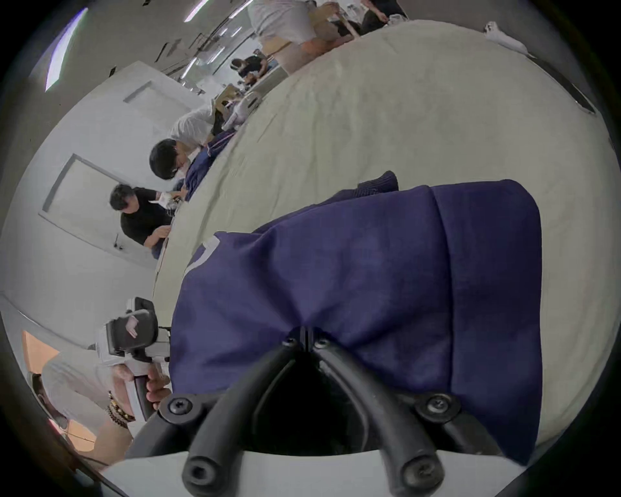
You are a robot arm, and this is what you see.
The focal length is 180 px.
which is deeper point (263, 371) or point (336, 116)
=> Point (336, 116).
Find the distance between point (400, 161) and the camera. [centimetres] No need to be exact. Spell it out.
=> Thirteen centimetres.
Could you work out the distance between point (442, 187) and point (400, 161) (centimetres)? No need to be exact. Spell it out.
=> Five centimetres.
